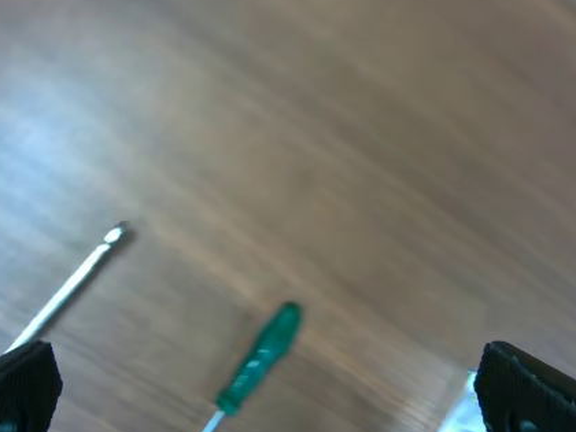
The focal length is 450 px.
Of the pair the metal key at pixel column 78, row 284 and pixel column 508, row 347, the one farther out is the metal key at pixel column 78, row 284.
The distance separating the metal key at pixel column 78, row 284 and the green-handled screwdriver at pixel column 259, row 360 is roughly 4.4 inches.
The depth at the green-handled screwdriver at pixel column 259, row 360 is 10.3 inches.
From the viewpoint of this photo, pixel column 316, row 135 is 12.2 inches away.
